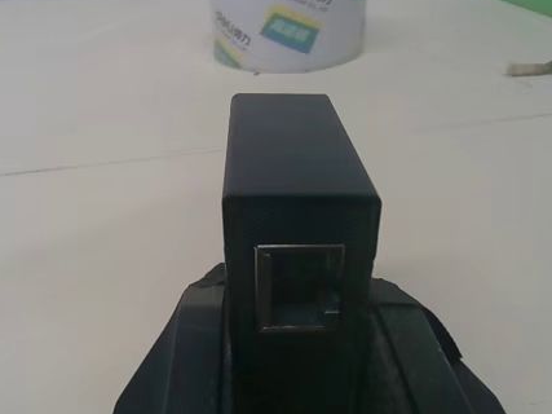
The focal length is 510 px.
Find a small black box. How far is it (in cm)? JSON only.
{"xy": [301, 203], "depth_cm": 6.6}
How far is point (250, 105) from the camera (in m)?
0.096
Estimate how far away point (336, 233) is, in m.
0.067
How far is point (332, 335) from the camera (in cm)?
7.2
